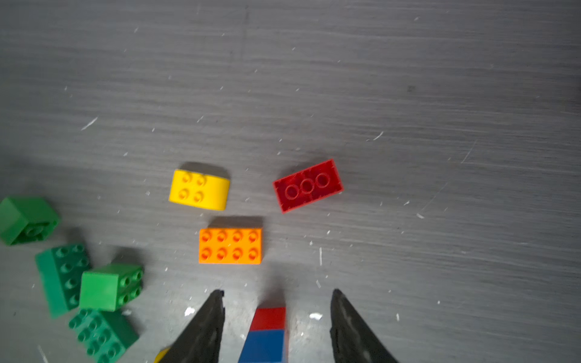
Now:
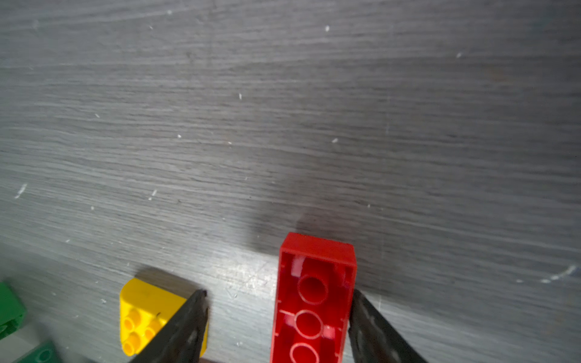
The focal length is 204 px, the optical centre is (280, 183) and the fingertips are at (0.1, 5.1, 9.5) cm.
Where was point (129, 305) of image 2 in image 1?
[183, 172]
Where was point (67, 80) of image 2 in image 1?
[150, 58]
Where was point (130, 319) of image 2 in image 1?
[187, 176]
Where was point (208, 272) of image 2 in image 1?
[232, 159]
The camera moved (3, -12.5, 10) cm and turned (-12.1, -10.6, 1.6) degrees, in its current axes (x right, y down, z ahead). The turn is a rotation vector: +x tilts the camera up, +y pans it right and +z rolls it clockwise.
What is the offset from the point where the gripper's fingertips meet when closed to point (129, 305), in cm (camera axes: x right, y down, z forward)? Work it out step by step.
Same point in image 1: (183, 172)
Lens distortion: small
Corrected for the turn = (183, 172) rotated by (12.1, 10.6, -1.6) degrees = (223, 132)
Shift in y = 132 - 305 = -173 px
Pixels from centre = 132 - 183 = -51 px
Depth = (focal length * move down - pixels from centre * move ahead) / shift = (204 * (-12.5) - (-51) * 10) / (-173) = (-2550 - (-510)) / (-173) = -2040 / (-173) = 11.8 cm
Right of the camera ~ -8.8 cm
Down from the camera ~ 6.6 cm
Offset = (right, down, depth) - fingertips = (-8.8, 6.6, 11.8) - (0.1, 5.1, 9.5) = (-8.9, 1.5, 2.3) cm
Would closing now pinch that exact spot? no
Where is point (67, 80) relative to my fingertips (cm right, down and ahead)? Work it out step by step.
Same point in image 1: (150, 58)
Lens distortion: small
Corrected for the turn = (150, 58) rotated by (12.1, 10.6, -1.6) degrees = (178, 11)
Shift in x = 178 - 67 = 111 px
Pixels from centre = 178 - 280 = -102 px
Depth = (focal length * move right - pixels from centre * move ahead) / shift = (204 * 3 - (-102) * 10) / 111 = (612 - (-1020)) / 111 = 1632 / 111 = 14.7 cm
Right of the camera ~ -15.4 cm
Down from the camera ~ -7.0 cm
Offset = (right, down, depth) - fingertips = (-15.4, -7.0, 14.7) - (0.1, 5.1, 9.5) = (-15.5, -12.1, 5.2) cm
Would closing now pinch that exact spot? no
